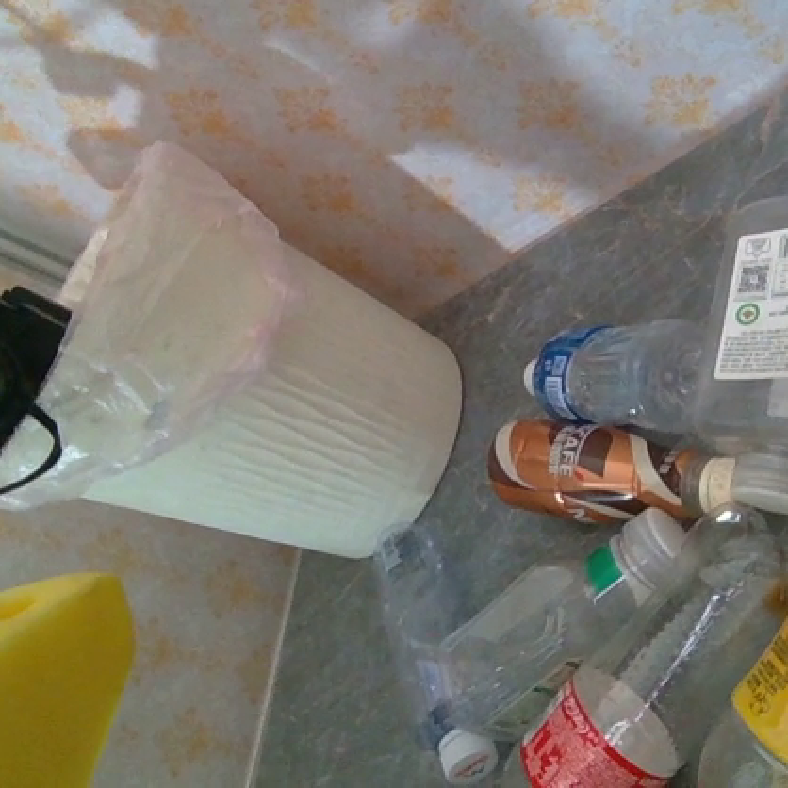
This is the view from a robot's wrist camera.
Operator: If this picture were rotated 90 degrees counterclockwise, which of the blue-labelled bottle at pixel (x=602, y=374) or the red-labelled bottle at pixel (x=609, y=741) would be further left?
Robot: the blue-labelled bottle
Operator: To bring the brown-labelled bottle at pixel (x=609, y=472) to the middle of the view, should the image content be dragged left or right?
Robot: left
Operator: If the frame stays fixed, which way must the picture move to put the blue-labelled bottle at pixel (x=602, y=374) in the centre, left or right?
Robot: left
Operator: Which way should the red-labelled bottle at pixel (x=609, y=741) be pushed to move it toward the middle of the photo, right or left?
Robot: left
